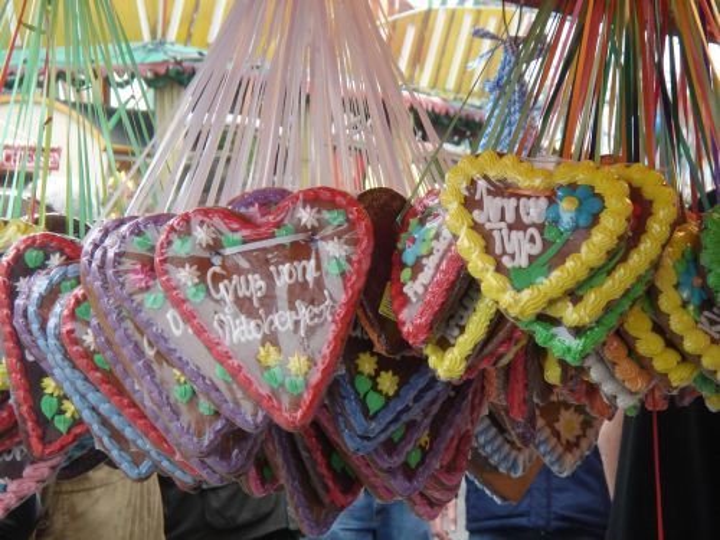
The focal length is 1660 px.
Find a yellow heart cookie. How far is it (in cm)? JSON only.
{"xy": [533, 226], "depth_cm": 121.8}
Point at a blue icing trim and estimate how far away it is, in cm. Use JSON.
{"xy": [105, 409], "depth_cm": 140.0}
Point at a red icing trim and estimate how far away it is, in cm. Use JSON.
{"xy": [337, 317], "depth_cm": 131.5}
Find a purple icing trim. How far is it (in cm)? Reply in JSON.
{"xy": [166, 342], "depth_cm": 134.3}
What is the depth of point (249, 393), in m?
1.318
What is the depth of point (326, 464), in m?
1.491
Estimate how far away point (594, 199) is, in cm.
120.9
